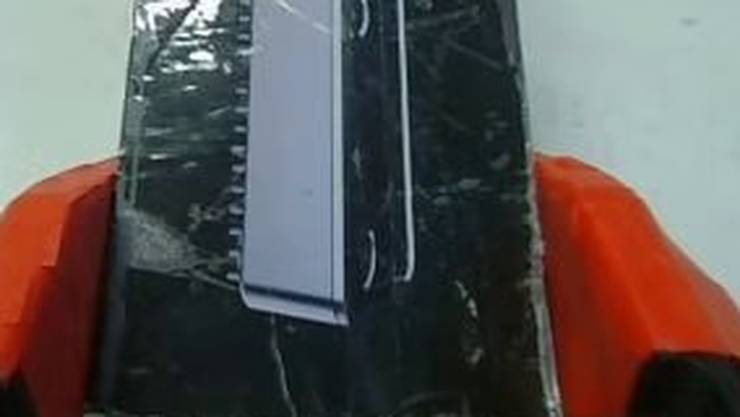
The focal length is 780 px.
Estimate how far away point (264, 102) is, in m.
0.11
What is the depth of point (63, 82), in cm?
15.4
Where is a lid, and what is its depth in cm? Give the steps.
Position in the image: (316, 95)
Edge pixels: (127, 79), (521, 88)
Apparent size = √((521 − 127)² + (88 − 79)²) = 394 px
Actual size ≈ 5.8 cm
Depth = focal length × actual size / apparent size = 780 × 5.8 / 394 = 11.5 cm
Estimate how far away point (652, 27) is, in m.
0.19
